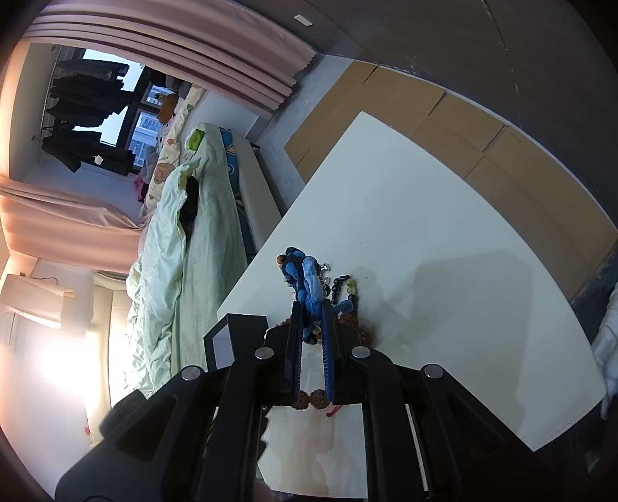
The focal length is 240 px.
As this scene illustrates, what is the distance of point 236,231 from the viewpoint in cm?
70.6

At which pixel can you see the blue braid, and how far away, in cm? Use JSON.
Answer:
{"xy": [307, 282], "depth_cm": 11.9}

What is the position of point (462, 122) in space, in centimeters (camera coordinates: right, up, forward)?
(47.3, 38.8, 54.9)

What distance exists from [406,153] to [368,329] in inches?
6.50

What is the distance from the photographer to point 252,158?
1.305 metres

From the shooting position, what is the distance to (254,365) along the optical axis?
71 millimetres

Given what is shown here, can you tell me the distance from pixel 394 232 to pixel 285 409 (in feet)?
0.825

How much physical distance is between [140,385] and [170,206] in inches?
43.24

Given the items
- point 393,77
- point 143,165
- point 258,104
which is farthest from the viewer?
point 143,165

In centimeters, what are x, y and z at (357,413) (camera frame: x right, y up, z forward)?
(4.5, -15.6, 18.0)

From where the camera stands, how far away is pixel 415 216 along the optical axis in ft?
0.600

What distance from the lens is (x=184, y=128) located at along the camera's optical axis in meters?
1.384

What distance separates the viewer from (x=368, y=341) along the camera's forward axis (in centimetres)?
19.3

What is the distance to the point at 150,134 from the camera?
2020 mm

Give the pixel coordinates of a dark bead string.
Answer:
(351, 285)

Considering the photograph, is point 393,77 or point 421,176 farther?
point 393,77

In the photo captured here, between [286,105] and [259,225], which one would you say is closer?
[259,225]

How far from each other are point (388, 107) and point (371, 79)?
10.17 inches

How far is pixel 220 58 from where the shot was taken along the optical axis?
3.289ft
